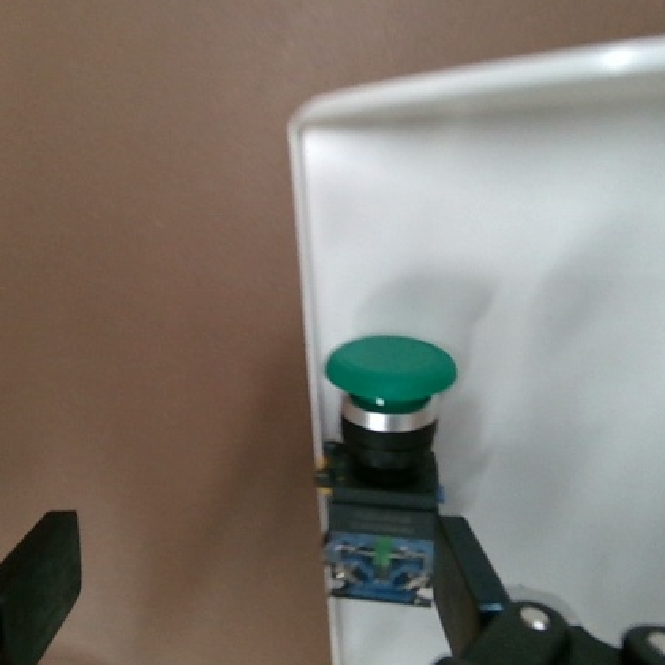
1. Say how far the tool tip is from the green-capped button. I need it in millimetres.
55 mm
